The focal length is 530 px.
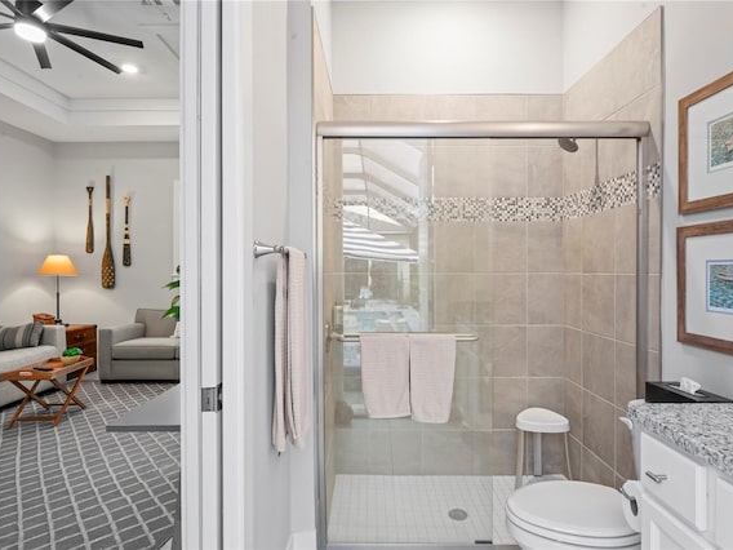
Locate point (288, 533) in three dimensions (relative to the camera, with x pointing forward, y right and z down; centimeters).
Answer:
(219, -32, 106)

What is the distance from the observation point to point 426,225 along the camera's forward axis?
7.55 feet

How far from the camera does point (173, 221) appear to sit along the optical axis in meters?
1.17

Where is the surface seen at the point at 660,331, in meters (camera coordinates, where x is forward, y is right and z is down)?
(2.19, 1.21, 0.23)

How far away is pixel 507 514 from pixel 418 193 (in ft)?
4.25

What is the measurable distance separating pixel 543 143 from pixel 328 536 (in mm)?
2020

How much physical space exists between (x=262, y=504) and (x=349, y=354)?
80 centimetres

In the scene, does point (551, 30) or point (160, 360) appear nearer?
point (160, 360)

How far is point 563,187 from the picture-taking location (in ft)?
8.80

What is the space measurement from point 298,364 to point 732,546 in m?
1.23

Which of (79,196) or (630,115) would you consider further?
(630,115)

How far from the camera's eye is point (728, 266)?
173 centimetres

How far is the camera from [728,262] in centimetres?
173

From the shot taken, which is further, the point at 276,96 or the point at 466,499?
the point at 466,499

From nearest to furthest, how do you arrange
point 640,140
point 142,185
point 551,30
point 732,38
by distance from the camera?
point 142,185 → point 732,38 → point 640,140 → point 551,30

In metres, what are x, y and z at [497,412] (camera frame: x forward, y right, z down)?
(2.50, 0.62, 0.65)

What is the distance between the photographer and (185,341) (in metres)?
1.28

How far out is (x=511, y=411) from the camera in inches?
106

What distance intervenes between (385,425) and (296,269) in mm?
931

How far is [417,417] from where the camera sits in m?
2.31

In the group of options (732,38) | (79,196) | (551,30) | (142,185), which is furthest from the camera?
(551,30)

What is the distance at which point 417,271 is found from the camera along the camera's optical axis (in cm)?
230

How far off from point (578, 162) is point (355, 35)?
62.7 inches
